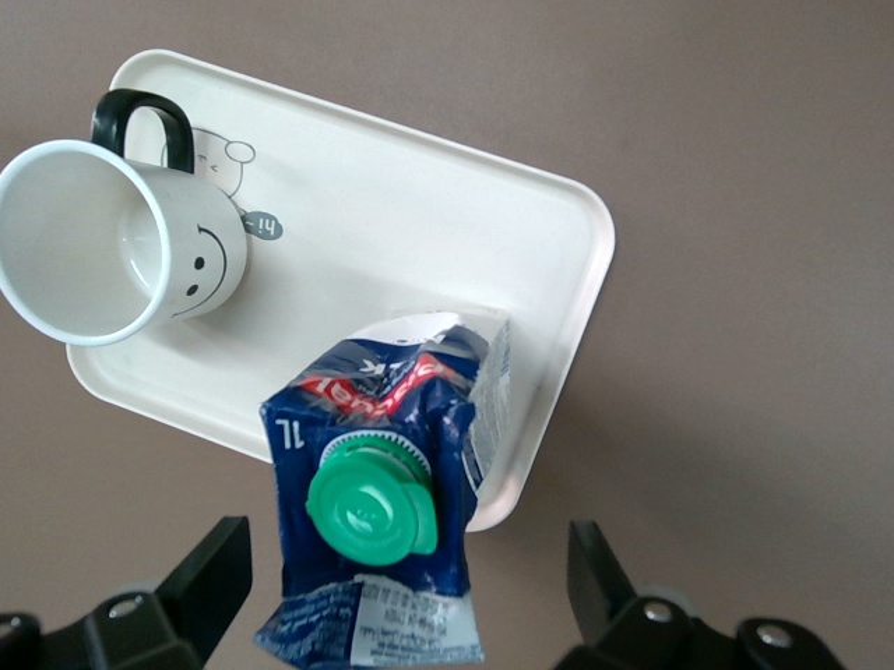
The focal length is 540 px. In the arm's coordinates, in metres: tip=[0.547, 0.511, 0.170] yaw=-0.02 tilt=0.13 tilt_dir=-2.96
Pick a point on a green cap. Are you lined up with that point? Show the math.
Green cap: pixel (370, 505)
Going straight down, the gripper lands at: (414, 533)
Offset right in the image ≈ -0.005 m
Offset up in the image ≈ 0.022 m
Image right, in the arm's axes = (cos(yaw), sin(yaw)) = (cos(-0.02), sin(-0.02)) = (1.000, -0.020)
Image up, in the arm's axes = (-sin(yaw), cos(yaw)) = (0.020, 1.000)
Move = offset right × image right + offset up × image up = -0.005 × (1.000, -0.020) + 0.022 × (0.020, 1.000) = (-0.005, 0.022) m
Target = tip + move = (0.547, 0.511) + (-0.005, 0.022) = (0.542, 0.533) m
Length of the move = √((-0.005)² + 0.022²) = 0.023 m
Lined up (within 0.02 m)? 0.023 ≥ 0.02, so no
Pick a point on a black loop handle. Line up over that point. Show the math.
Black loop handle: pixel (119, 103)
Going straight down, the gripper lands at: (414, 533)
Offset right in the image ≈ -0.163 m
Offset up in the image ≈ 0.159 m
Image right, in the arm's axes = (cos(yaw), sin(yaw)) = (cos(-0.02), sin(-0.02)) = (1.000, -0.020)
Image up, in the arm's axes = (-sin(yaw), cos(yaw)) = (0.020, 1.000)
Move = offset right × image right + offset up × image up = -0.163 × (1.000, -0.020) + 0.159 × (0.020, 1.000) = (-0.160, 0.162) m
Target = tip + move = (0.547, 0.511) + (-0.160, 0.162) = (0.387, 0.673) m
Length of the move = √((-0.160)² + 0.162²) = 0.228 m
Lined up to begin with (within 0.02 m)? 0.228 ≥ 0.02, so no
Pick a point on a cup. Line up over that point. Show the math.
Cup: pixel (119, 247)
Going straight down, the gripper lands at: (414, 533)
Offset right in the image ≈ -0.206 m
Offset up in the image ≈ 0.091 m
Image right, in the arm's axes = (cos(yaw), sin(yaw)) = (cos(-0.02), sin(-0.02)) = (1.000, -0.020)
Image up, in the arm's axes = (-sin(yaw), cos(yaw)) = (0.020, 1.000)
Move = offset right × image right + offset up × image up = -0.206 × (1.000, -0.020) + 0.091 × (0.020, 1.000) = (-0.204, 0.095) m
Target = tip + move = (0.547, 0.511) + (-0.204, 0.095) = (0.343, 0.606) m
Length of the move = √((-0.204)² + 0.095²) = 0.225 m
Lined up to begin with (within 0.02 m)? 0.225 ≥ 0.02, so no
